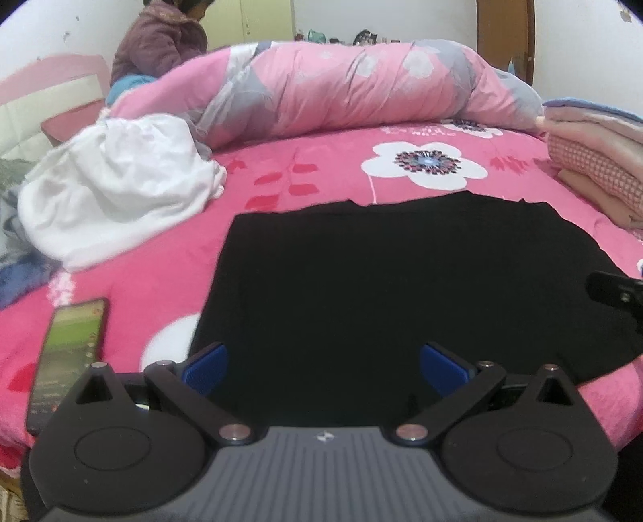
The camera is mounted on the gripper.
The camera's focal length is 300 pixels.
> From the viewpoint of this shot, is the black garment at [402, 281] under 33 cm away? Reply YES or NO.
YES
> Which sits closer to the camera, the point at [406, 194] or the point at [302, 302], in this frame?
The point at [302, 302]
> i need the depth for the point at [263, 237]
Roughly 31.0 cm
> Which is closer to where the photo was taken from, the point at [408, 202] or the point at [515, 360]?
The point at [515, 360]
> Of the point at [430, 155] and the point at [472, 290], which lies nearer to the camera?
The point at [472, 290]
